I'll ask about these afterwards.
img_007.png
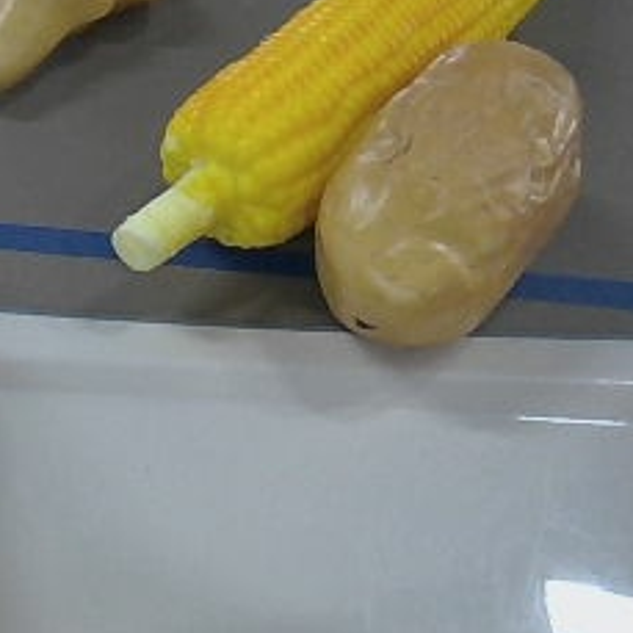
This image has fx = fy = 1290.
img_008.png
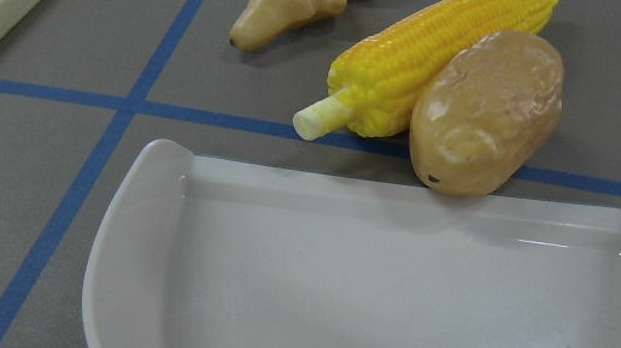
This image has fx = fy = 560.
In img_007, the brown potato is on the right.
